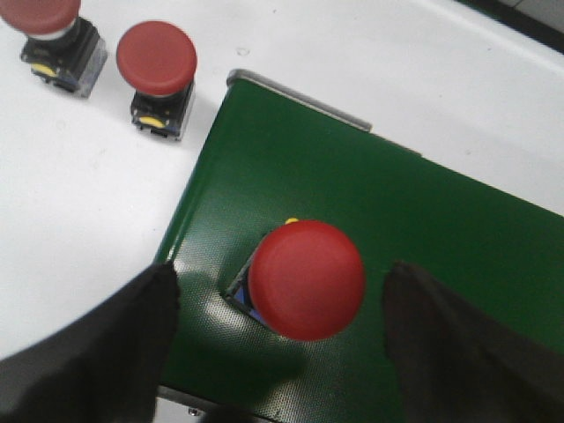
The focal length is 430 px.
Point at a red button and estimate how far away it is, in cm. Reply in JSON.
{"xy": [306, 272], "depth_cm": 12.4}
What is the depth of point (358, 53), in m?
0.321
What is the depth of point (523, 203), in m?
0.242
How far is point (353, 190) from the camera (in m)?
0.225
